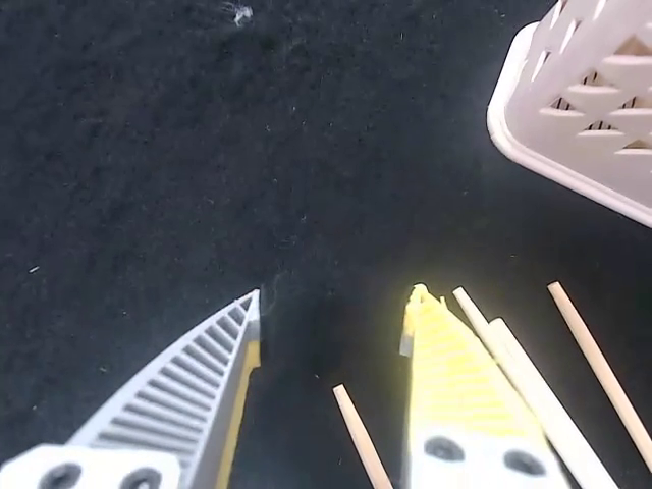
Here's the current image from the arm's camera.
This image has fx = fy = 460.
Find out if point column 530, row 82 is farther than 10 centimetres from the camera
yep
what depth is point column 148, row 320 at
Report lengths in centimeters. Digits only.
15.8
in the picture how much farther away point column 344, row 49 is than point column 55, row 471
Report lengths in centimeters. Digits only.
12.7
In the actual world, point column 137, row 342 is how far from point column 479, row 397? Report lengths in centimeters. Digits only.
11.2
